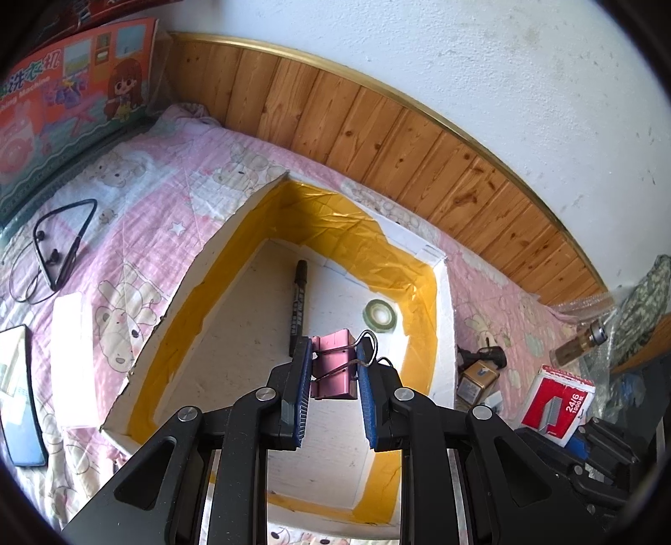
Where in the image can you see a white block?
(73, 356)

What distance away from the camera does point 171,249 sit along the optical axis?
0.286 meters

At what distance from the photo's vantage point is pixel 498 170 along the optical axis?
1.406 feet

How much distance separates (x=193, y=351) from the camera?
229 mm

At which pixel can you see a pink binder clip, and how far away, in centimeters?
[333, 365], 10.9 centimeters

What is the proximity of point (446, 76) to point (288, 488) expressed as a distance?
0.642 m

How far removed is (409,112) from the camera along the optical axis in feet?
1.325

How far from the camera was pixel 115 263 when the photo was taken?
238mm

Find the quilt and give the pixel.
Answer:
(177, 201)

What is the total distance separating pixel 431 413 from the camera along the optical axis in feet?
0.219

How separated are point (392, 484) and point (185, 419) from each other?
20.4cm

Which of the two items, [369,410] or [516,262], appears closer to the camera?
[369,410]

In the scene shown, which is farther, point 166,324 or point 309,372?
point 166,324

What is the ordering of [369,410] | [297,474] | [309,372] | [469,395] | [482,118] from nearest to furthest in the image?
[369,410] < [309,372] < [297,474] < [469,395] < [482,118]

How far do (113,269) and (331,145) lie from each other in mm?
458

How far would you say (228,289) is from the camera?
28.5 centimetres

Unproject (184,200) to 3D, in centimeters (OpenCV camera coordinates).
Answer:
(-22.5, -11.9, 33.7)

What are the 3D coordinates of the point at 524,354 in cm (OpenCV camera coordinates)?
(42.9, 17.1, 44.7)

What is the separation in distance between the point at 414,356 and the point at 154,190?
0.438 metres

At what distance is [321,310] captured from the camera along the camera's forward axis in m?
0.322
